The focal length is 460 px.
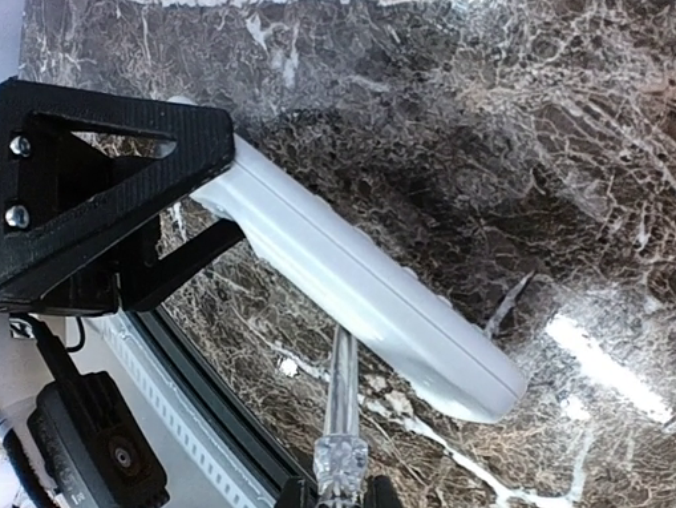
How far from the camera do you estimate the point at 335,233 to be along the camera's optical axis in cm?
11.0

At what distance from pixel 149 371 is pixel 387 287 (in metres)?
0.313

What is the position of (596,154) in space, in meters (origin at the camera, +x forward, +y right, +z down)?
(0.116, 0.076, -0.029)

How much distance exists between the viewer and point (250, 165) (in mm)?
115

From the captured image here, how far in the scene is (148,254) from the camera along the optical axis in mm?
173

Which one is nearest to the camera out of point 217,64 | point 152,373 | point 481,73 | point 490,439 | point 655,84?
point 655,84

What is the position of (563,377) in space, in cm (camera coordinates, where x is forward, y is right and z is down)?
(13.9, 7.7, 4.2)

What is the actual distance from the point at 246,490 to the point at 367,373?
179 millimetres

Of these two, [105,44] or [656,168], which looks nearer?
[656,168]

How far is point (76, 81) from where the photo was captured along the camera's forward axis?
331mm

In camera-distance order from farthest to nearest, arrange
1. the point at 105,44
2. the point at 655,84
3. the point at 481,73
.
1. the point at 105,44
2. the point at 481,73
3. the point at 655,84

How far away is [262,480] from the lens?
28.7 cm

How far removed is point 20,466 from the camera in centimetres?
11.0

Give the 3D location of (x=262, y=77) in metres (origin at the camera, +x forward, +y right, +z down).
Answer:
(0.192, -0.034, -0.079)

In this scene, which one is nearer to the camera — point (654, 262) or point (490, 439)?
point (654, 262)

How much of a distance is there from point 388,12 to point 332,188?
73 millimetres

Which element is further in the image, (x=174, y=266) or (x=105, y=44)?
(x=105, y=44)

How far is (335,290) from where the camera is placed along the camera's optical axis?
10.9 centimetres

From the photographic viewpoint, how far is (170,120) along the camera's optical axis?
0.113m

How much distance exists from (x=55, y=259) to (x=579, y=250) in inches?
5.93

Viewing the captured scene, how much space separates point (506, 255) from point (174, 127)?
109 millimetres

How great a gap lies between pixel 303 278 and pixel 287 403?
5.84 inches

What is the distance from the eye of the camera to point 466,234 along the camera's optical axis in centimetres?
15.1
